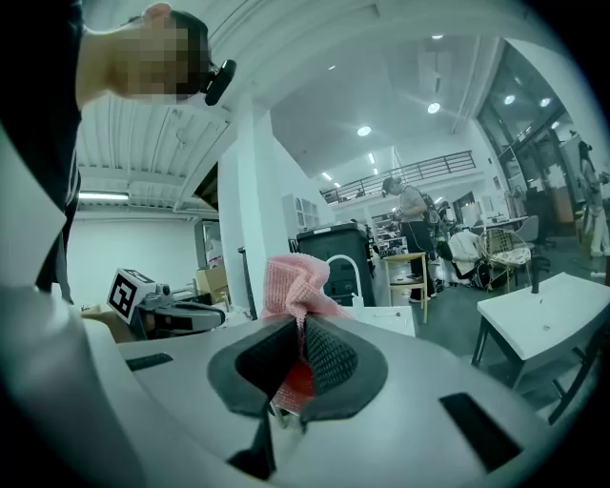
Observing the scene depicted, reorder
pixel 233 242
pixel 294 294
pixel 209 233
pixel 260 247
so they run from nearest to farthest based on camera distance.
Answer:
pixel 294 294, pixel 260 247, pixel 233 242, pixel 209 233

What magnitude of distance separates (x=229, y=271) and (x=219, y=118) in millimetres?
1772

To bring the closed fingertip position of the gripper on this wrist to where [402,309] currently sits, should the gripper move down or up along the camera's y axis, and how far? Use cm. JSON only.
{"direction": "down", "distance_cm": 30.7}

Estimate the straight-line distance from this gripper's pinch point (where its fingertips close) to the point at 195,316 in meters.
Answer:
0.162

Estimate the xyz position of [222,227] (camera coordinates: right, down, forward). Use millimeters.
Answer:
(-1009, -168, 1630)

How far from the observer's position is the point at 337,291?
42.51 inches

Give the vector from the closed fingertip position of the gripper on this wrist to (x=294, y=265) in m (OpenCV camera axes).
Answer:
(-0.001, -0.034, 0.005)

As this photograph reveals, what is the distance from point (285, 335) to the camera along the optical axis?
0.084m

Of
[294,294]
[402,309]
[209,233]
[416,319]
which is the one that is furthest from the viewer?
[209,233]

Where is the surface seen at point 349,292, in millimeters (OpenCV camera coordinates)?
(349, 397, 1050)

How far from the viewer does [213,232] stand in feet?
7.505

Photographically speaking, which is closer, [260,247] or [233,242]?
[260,247]

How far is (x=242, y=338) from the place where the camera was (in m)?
0.062

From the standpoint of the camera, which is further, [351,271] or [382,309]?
[351,271]

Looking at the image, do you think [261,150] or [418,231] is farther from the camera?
[418,231]

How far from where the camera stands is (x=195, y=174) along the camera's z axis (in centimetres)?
193.1

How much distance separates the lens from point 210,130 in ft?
4.534

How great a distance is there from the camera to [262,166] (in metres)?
1.002

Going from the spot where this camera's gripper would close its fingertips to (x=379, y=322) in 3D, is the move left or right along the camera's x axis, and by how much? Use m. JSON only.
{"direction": "right", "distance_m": 0.381}

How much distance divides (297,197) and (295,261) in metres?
2.723

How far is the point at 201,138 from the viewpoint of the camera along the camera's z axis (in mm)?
1494

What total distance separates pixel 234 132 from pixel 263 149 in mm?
818

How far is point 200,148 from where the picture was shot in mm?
1583

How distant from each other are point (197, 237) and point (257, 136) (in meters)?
2.192

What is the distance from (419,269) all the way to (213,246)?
9.764 ft

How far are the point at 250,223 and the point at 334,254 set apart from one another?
2.184ft

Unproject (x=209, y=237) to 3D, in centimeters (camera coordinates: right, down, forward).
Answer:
(-164.7, -5.4, 222.4)
